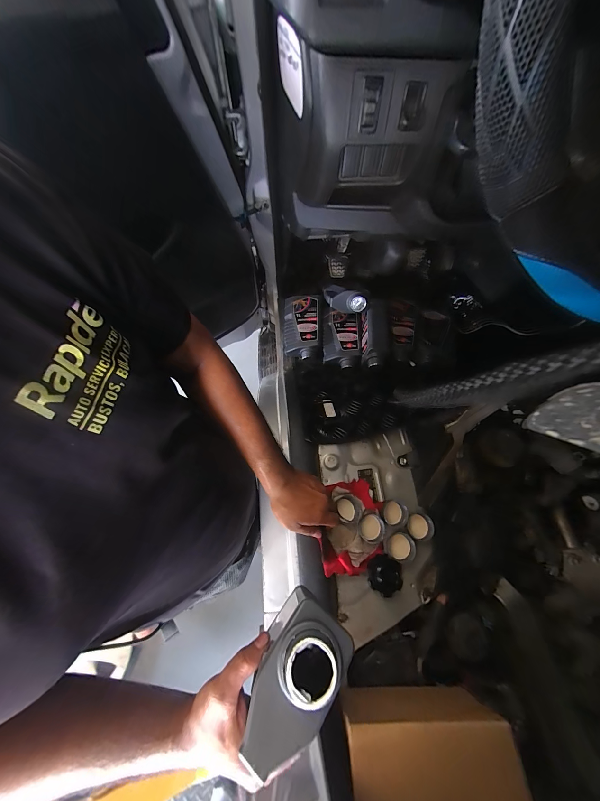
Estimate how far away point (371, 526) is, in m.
0.492
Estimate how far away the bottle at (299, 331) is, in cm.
83.9
